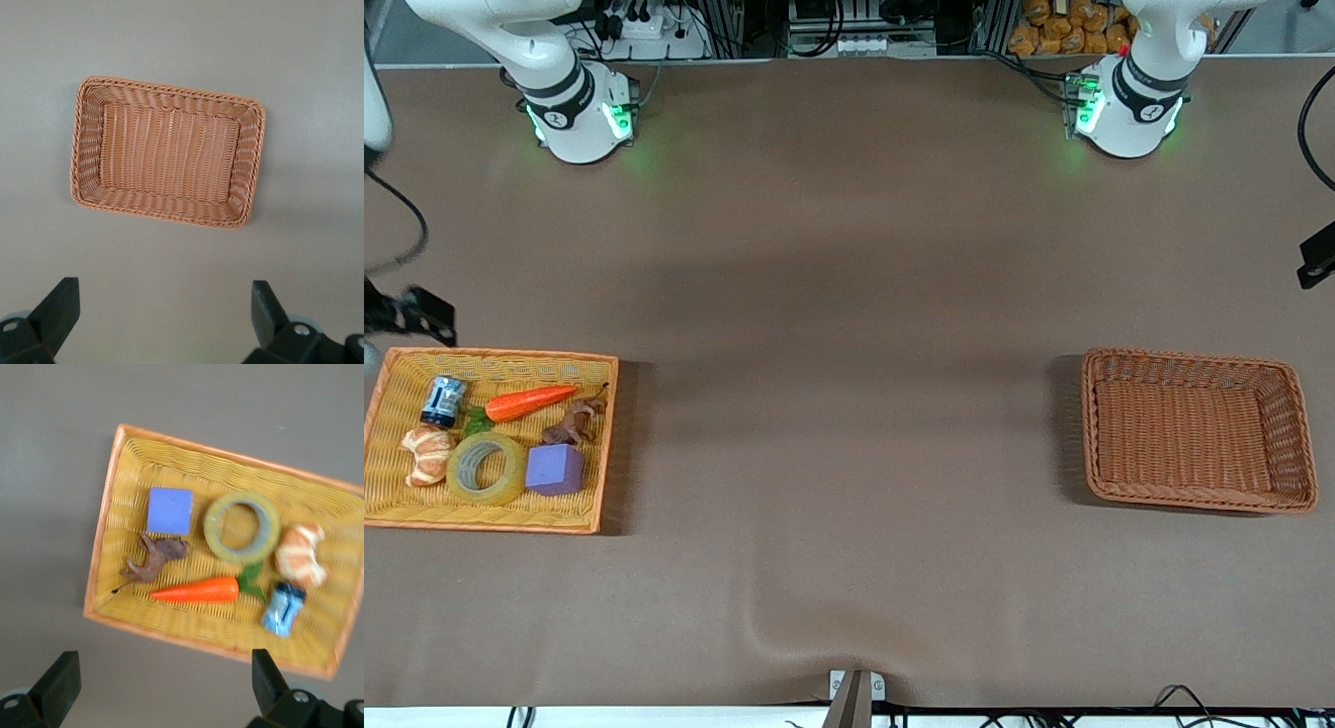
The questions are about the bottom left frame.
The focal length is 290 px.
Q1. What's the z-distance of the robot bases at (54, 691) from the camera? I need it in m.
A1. 0.120 meters

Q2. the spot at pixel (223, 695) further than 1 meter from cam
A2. no

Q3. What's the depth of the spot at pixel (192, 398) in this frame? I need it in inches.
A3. 17.3 inches

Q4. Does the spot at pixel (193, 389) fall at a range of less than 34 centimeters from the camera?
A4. no

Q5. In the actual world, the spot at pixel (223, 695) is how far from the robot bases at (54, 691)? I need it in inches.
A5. 16.6 inches

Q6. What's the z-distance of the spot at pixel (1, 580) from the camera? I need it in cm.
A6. 46.2 centimeters

